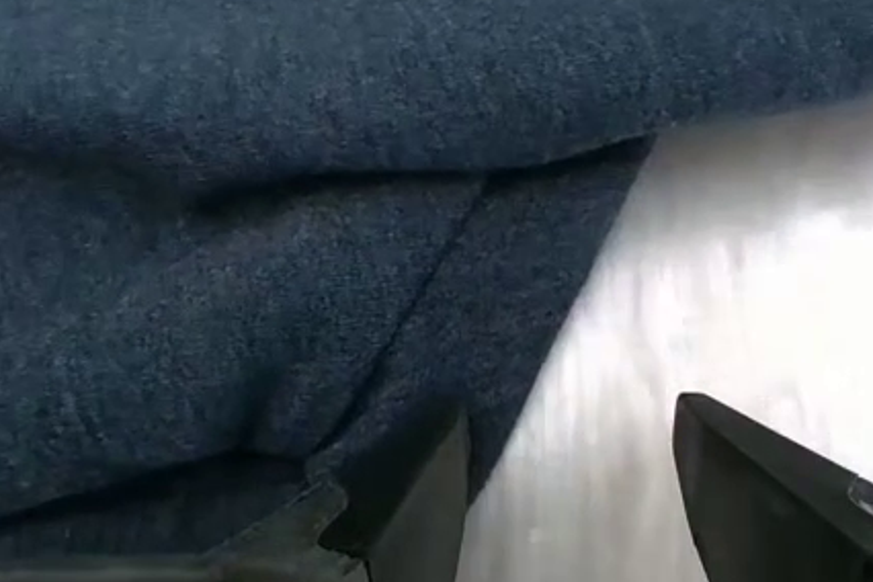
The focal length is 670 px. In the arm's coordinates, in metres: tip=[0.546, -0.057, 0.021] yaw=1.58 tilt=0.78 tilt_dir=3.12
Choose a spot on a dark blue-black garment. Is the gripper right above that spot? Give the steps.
Dark blue-black garment: at (244, 173)
Spot straight below the gripper: (562, 444)
Offset right in the picture ≈ -0.056 m
Offset up in the picture ≈ 0.042 m
Picture right, in the arm's axes = (cos(yaw), sin(yaw)) = (cos(1.58), sin(1.58)) = (-0.009, 1.000)
Picture up, in the arm's axes = (-sin(yaw), cos(yaw)) = (-1.000, -0.009)
Move = offset right × picture right + offset up × picture up = -0.056 × (-0.009, 1.000) + 0.042 × (-1.000, -0.009) = (-0.041, -0.056) m
Target = tip + move = (0.546, -0.057) + (-0.041, -0.056) = (0.505, -0.113) m
Distance to move = √((-0.041)² + (-0.056)²) = 0.069 m
Lined up (within 0.02 m)? 0.069 ≥ 0.02, so no
